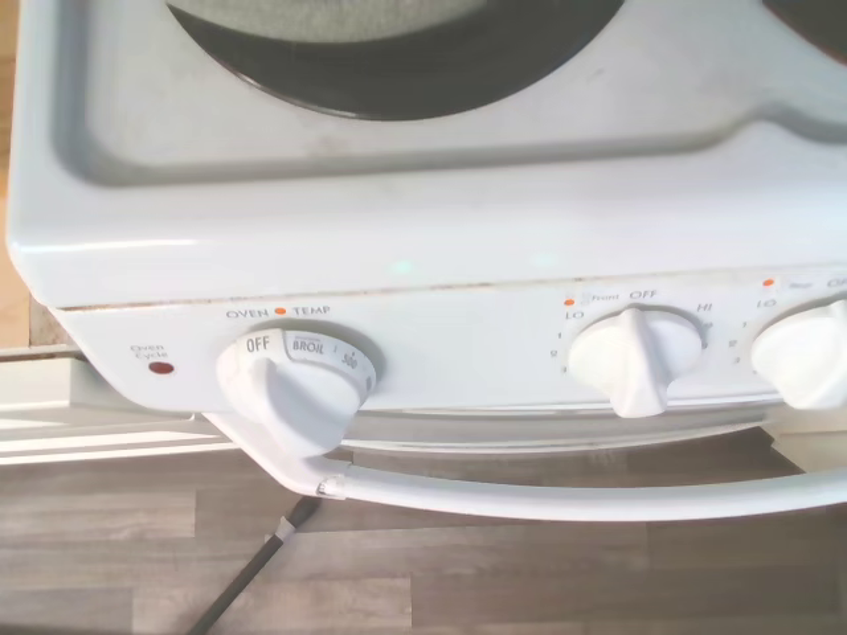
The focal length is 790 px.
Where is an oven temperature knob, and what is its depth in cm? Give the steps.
Position in the image: (294, 390)
Edge pixels: (232, 344), (351, 418)
Size in pixels = √((351 − 232)² + (418 − 344)²) = 140 px
True size ≈ 5.4 cm
Distance from the camera = focal length × true size ÷ size in pixels = 790 × 5.4 ÷ 140 = 30.5 cm
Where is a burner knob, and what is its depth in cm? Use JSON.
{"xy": [635, 360], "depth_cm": 28.9}
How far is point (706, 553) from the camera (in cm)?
114.3
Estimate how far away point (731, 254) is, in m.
0.270
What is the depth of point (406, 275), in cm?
27.4
